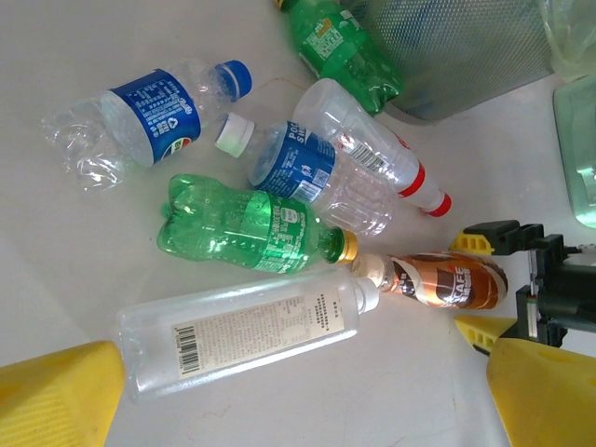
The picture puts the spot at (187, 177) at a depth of 25.7 centimetres.
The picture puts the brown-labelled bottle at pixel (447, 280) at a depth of 35.3 centimetres.
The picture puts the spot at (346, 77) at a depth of 34.7 centimetres.
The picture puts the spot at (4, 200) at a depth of 23.7 centimetres.
